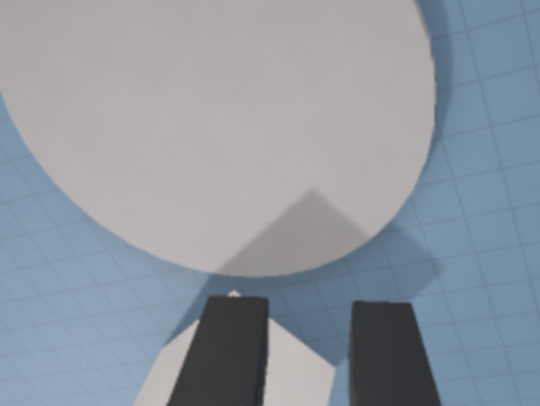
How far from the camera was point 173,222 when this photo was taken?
0.572 feet

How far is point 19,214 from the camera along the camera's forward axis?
0.19 m

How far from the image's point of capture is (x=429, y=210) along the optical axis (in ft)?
0.52

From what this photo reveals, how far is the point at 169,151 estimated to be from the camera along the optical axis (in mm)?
162

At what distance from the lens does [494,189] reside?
15.0 centimetres

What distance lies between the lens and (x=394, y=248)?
0.17 m

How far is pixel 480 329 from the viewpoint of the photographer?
0.17 m

